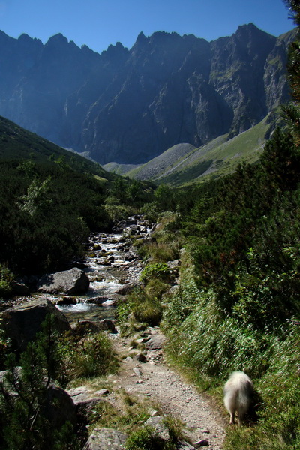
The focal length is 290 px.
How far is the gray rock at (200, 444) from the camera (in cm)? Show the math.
Endpoints: (193, 445), (208, 441)
Physical span: about 21.5 cm
Apparent span = sqrt((208 - 193)^2 + (445 - 441)^2) = 16 px
Depth = focal length * physical span / apparent span = 290 * 21.5 / 16 = 389.7 cm
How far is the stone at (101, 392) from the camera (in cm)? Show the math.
Endpoints: (94, 393), (109, 391)
Physical span: about 25.7 cm
Apparent span = sqrt((109 - 94)^2 + (393 - 391)^2) = 15 px
Depth = focal length * physical span / apparent span = 290 * 25.7 / 15 = 496.9 cm
